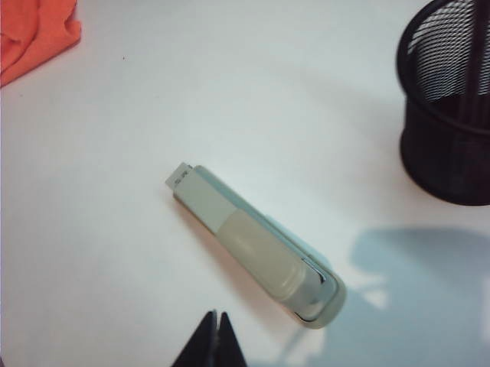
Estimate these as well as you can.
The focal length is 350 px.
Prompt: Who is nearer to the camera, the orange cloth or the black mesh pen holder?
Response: That's the black mesh pen holder.

